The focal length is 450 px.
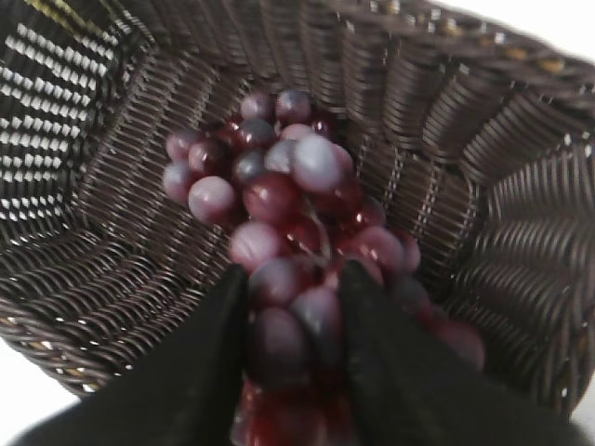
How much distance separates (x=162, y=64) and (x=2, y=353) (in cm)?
21.7

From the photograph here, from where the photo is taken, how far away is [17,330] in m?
0.186

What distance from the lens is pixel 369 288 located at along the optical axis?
10.1 cm

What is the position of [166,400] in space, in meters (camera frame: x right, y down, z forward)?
(-0.019, 0.027, 0.065)

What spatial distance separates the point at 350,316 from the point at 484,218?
0.468 feet

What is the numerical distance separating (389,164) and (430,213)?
3.2 centimetres

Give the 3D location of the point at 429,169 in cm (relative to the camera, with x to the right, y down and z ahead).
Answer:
(6.5, -1.8, 22.9)

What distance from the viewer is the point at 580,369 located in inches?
5.49

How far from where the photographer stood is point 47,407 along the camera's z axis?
294 millimetres

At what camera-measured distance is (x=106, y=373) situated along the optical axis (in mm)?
178

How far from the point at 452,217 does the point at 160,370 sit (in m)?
0.182

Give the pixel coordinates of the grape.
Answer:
(280, 195)

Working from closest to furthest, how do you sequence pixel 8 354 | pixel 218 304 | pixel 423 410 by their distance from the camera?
1. pixel 423 410
2. pixel 218 304
3. pixel 8 354

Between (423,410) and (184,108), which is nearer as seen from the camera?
(423,410)

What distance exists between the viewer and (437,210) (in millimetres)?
228

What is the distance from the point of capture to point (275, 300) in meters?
0.114

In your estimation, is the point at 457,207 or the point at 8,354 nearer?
the point at 457,207

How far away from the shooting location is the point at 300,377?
0.102m
